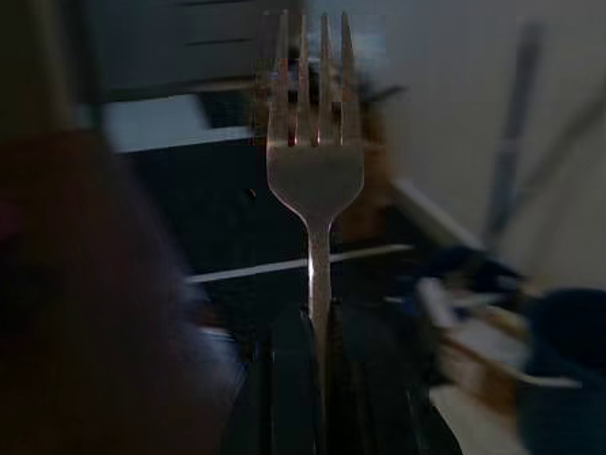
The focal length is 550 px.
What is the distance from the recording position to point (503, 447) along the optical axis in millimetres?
1060

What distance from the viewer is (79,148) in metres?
0.83

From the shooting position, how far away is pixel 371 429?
0.243 ft

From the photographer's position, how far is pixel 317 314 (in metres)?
0.10

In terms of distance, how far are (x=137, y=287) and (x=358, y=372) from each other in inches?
14.26

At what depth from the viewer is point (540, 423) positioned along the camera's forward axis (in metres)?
0.99

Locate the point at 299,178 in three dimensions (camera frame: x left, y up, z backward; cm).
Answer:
(0.1, 1.1, -12.7)

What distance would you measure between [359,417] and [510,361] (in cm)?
112.9

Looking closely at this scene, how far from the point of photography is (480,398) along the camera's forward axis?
45.43 inches

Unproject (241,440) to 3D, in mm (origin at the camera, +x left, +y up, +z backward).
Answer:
(8, -28, -71)

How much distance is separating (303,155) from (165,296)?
304 millimetres

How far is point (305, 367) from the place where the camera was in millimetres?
81

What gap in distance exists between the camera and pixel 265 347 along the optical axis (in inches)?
3.34

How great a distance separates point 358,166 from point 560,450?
1036mm

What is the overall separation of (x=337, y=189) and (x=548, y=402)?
980 mm

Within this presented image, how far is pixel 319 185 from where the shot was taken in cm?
12.7

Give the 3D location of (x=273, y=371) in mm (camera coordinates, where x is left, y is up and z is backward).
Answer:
(4, -21, -79)
